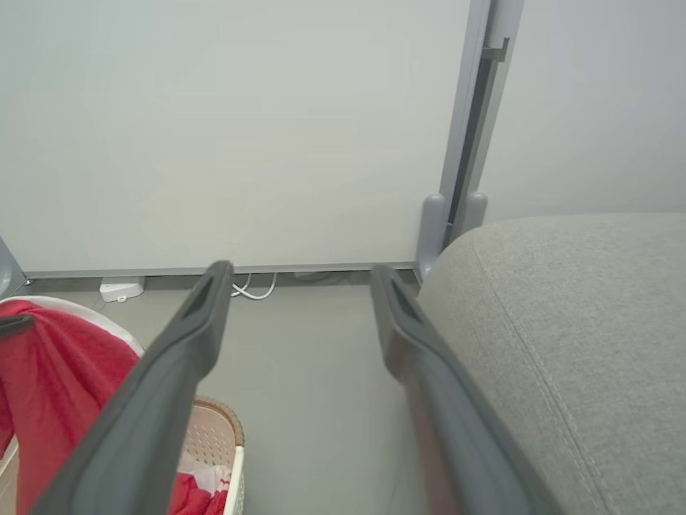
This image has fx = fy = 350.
What's the camera depth reading for point (248,496)?
A: 100.6cm
B: 216.6cm
C: 46.7cm
D: 21.7cm

C

Measure how far point (164,183) and point (202,242) are from each other.
A: 14.2cm
B: 28.8cm

A

How far apart, point to point, are point (593,476) and point (248,496)?
A: 43.6cm
B: 22.7cm

A

What's the distance to point (164,183) from the camera position?
A: 26.8cm
B: 41.0cm
C: 95.8cm
D: 62.7cm

D

Depth-wise, which is further back, point (399,345) or point (593,476)?
A: point (399,345)
B: point (593,476)

B

What distance separates point (399,345) from point (183,415)?
A: 1.2cm
B: 9.9cm
C: 2.5cm
D: 4.9cm

D

Is point (202,242) nearer to the point the photo was taken from than point (183,415)?
A: Yes
B: No

B

depth from camera for point (603,138)
A: 63.3cm
B: 9.6cm
C: 18.0cm
D: 33.8cm

A

